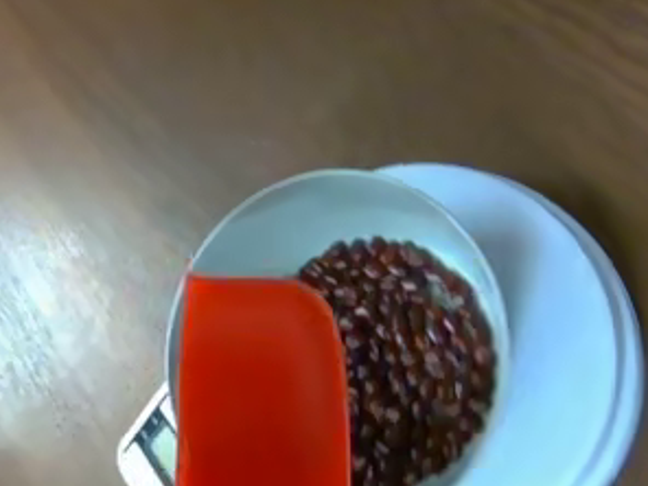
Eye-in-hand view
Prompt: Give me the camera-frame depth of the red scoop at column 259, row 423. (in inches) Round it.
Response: 4 in

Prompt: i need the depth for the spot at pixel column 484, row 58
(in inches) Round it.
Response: 13 in

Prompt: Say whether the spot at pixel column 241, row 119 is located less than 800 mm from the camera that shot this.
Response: yes

